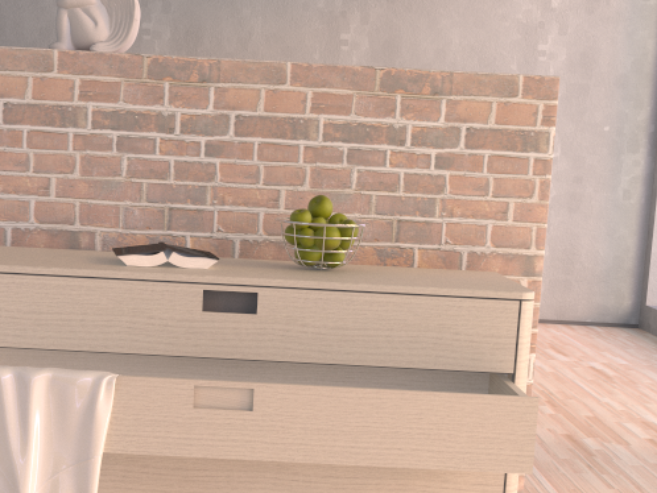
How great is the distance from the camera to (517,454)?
6.85ft

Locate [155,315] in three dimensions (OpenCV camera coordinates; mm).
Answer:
(-335, 134, 2239)

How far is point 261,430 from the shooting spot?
2057mm

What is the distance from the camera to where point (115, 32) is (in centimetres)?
269

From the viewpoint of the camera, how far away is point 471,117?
2705 mm

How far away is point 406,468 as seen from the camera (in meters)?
2.30

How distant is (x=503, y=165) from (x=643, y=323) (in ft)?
13.1

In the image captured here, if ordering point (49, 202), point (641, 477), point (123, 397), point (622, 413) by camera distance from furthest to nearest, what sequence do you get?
point (622, 413) > point (641, 477) > point (49, 202) > point (123, 397)

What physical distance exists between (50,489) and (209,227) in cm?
83

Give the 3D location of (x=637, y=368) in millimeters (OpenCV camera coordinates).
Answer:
(1349, 536, 5184)

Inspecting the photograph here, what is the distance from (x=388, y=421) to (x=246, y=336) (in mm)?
350

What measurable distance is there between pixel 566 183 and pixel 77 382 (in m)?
4.78

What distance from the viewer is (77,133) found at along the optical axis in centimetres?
265

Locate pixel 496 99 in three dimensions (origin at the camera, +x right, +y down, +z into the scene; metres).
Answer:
(0.38, -0.33, 2.71)

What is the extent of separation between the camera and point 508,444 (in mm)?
2087

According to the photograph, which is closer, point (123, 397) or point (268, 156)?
point (123, 397)

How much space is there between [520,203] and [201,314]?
0.87m

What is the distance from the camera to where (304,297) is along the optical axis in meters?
2.26

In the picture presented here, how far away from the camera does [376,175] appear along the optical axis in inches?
106

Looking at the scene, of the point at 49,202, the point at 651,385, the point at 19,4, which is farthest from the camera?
the point at 19,4

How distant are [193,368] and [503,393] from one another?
0.63 metres

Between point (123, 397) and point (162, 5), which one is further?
point (162, 5)

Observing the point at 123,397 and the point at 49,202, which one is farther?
the point at 49,202
